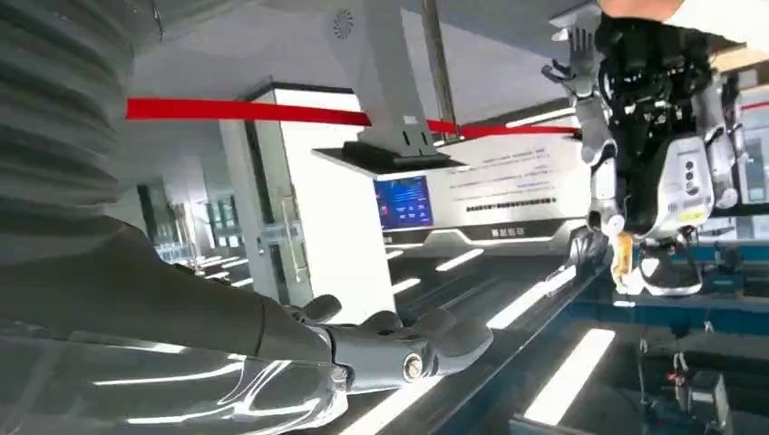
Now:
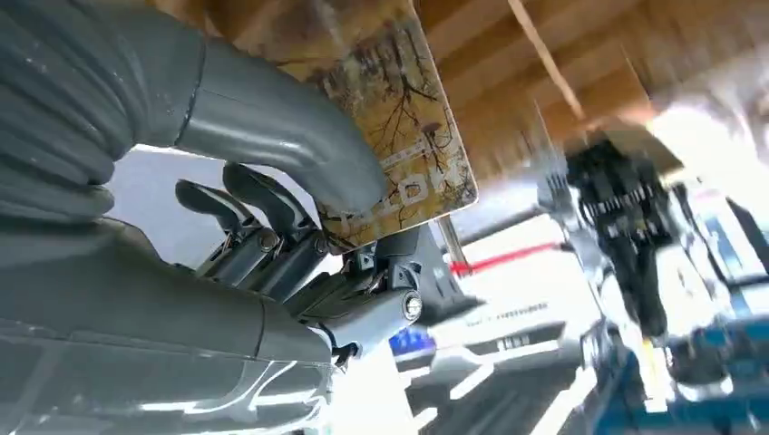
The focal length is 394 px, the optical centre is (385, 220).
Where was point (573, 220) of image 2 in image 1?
[587, 90]
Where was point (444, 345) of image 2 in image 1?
[440, 226]
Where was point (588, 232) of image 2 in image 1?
[600, 106]
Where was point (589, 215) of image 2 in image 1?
[608, 87]
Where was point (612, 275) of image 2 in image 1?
[611, 160]
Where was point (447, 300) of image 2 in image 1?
[413, 150]
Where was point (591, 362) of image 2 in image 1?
[576, 257]
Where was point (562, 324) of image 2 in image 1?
[559, 223]
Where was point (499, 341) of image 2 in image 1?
[494, 229]
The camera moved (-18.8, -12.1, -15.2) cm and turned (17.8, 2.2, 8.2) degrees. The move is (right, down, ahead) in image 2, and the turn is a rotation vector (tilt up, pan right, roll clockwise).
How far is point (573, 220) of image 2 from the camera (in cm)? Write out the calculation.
Match in image 1: (587, 90)
Lens distortion: small
Without the rotation = (587, 90) rotated by (-17.8, -2.2, -8.2) degrees = (546, 194)
Disparity in x = 546 - 573 = -27 px
Pixels from centre = 546 - 385 = 161 px
Depth = (focal length * move right - pixels from centre * move ahead) / disparity = (394 * (-18.8) - 161 * (-15.2)) / (-27) = (-7407.2 - (-2447.2)) / (-27) = -4960 / (-27) = 183.7 cm
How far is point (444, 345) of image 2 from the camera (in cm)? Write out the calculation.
Match in image 1: (440, 226)
Lens distortion: small
Without the rotation = (440, 226) rotated by (-17.8, -2.2, -8.2) degrees = (436, 345)
Disparity in x = 436 - 444 = -8 px, too small to triangulate
Depth: about 809.9 cm
